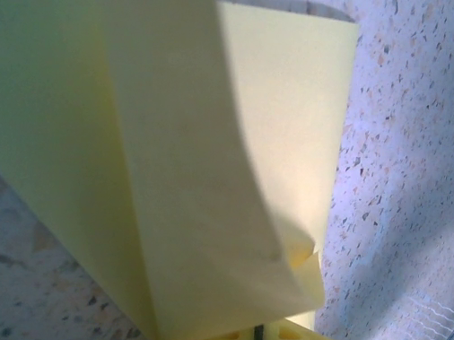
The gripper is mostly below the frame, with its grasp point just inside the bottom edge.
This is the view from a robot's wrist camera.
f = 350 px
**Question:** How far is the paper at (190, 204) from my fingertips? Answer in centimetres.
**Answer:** Roughly 4.9cm

